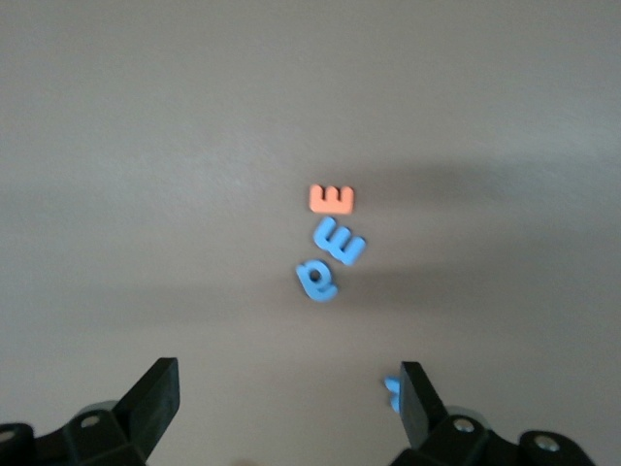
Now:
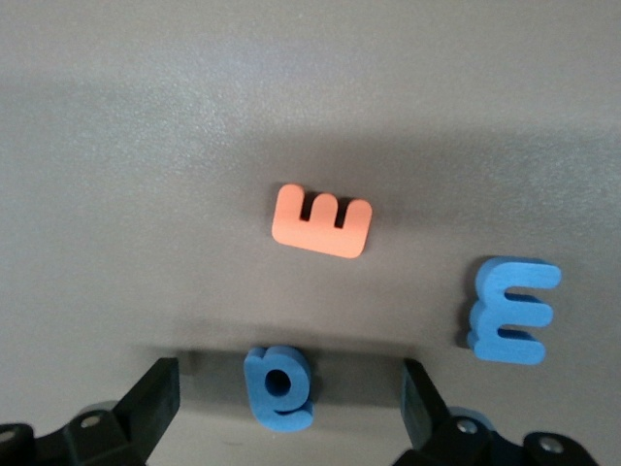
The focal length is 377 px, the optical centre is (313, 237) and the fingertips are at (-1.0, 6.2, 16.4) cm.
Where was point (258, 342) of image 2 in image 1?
[302, 260]
